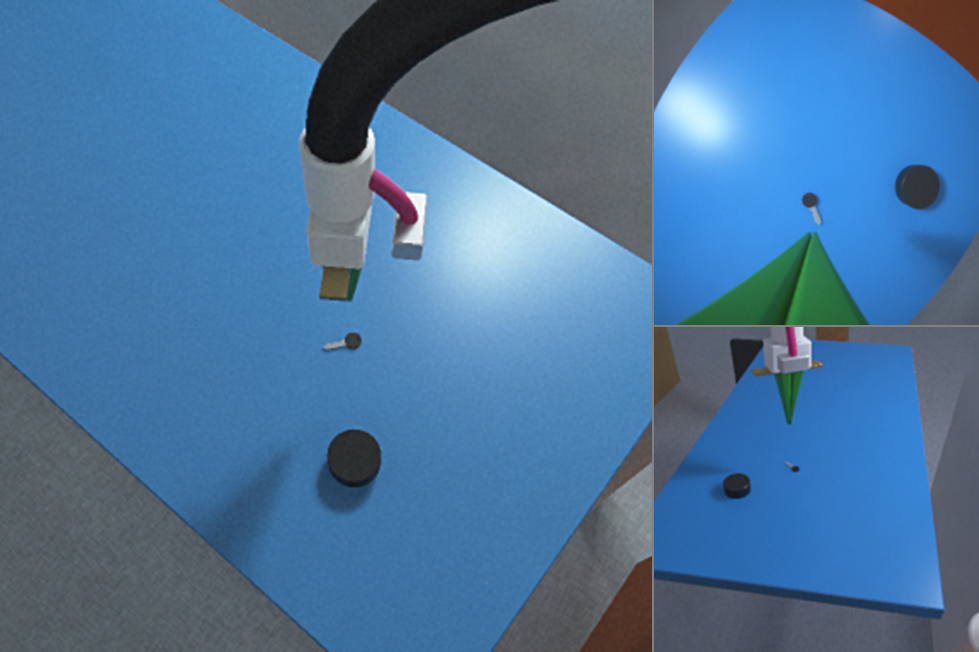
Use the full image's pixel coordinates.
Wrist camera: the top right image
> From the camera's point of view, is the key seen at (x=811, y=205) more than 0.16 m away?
Yes
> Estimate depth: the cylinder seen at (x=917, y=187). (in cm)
21.5 cm
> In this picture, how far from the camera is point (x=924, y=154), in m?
0.238 m
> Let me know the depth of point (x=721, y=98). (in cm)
24.5 cm
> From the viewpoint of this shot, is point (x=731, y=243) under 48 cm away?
Yes
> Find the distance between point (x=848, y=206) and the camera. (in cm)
24.1 cm
